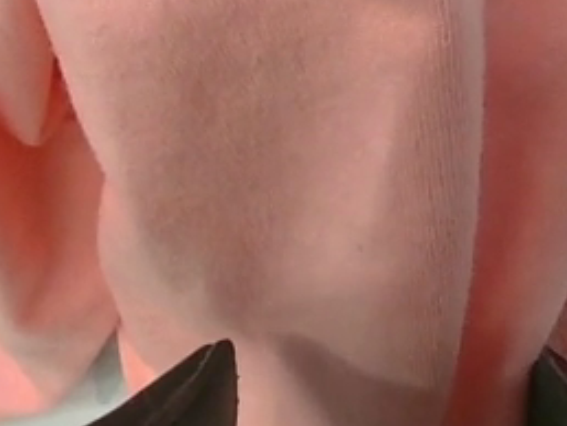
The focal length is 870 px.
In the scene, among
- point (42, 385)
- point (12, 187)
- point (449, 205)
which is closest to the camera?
point (449, 205)

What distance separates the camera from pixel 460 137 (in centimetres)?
10.7

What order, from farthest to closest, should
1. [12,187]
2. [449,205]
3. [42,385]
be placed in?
[42,385], [12,187], [449,205]

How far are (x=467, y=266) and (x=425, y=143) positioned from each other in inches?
0.80

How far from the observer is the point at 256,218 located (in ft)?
0.417

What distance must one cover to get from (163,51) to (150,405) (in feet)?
0.149

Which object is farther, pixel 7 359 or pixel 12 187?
pixel 7 359

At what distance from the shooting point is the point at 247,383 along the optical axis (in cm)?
14.8

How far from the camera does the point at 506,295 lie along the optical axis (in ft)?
0.408

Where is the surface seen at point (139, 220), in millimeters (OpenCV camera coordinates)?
(-21, 1, 131)

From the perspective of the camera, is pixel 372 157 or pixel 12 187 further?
pixel 12 187

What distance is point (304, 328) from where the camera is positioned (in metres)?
0.133

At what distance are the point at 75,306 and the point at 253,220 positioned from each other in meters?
0.096

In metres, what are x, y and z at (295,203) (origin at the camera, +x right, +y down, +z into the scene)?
(0.002, -0.001, 0.123)

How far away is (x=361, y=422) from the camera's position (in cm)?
13.6

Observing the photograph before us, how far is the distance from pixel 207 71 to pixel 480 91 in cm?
3.5

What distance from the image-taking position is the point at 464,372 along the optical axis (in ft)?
0.423

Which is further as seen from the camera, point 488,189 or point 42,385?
point 42,385

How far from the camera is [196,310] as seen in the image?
0.142m

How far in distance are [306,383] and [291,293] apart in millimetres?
17

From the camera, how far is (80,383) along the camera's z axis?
0.252 meters

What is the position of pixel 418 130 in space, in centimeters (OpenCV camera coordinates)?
(1.7, -1.0, 10.6)
